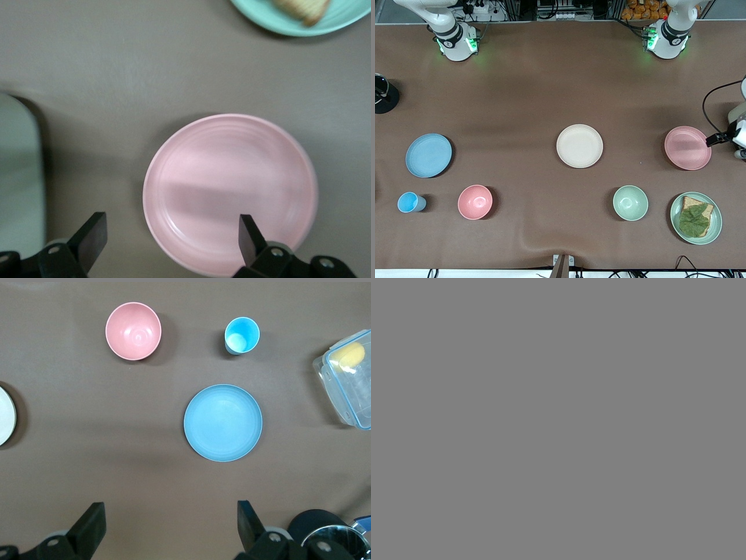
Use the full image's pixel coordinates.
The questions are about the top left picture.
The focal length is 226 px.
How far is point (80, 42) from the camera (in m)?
0.258
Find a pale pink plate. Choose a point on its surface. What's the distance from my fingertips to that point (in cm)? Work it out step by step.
Where the fingertips would meet: pixel (173, 226), depth ≈ 16.4 cm
Pale pink plate: pixel (232, 191), depth ≈ 28.2 cm
Forward = object depth - fingertip depth = 28.2 - 16.4 = 11.8 cm
Right of the fingertips ≈ 6.7 cm
Down from the fingertips ≈ 0.1 cm
Total distance = √(forward² + right² + down²) = √(11.8² + 6.7² + 0.1²) = 13.6 cm
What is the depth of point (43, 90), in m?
0.266
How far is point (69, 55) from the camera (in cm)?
26.0
